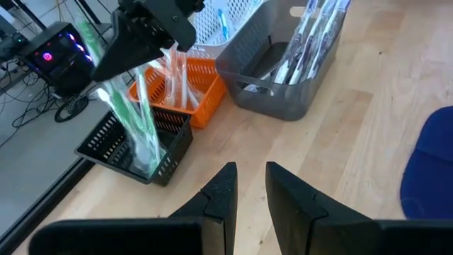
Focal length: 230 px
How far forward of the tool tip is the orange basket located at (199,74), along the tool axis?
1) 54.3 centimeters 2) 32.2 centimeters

2

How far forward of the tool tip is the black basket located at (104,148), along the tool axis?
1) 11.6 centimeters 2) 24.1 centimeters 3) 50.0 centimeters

2

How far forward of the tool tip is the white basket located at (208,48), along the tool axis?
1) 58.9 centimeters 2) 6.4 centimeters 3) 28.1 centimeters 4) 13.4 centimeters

3

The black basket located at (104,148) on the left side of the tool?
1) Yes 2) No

1

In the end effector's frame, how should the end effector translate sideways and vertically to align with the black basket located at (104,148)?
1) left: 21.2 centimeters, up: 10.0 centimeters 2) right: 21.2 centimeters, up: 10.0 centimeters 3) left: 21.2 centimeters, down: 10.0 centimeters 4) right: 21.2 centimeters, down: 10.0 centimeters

3

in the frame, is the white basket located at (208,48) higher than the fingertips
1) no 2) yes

2

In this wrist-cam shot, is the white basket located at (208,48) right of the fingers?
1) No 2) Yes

1

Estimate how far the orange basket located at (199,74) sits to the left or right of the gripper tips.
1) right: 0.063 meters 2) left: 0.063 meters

2

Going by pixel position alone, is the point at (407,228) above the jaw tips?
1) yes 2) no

2

